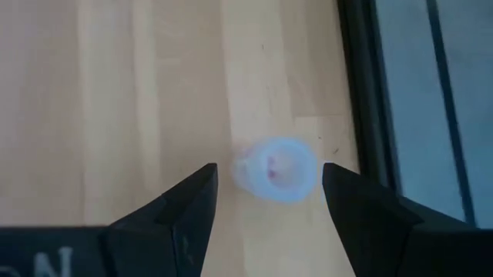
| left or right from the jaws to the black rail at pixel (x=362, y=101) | Right. |
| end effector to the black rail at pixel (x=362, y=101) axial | 9.5 centimeters. |
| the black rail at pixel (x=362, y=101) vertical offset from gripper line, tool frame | Up by 1.5 centimeters. |
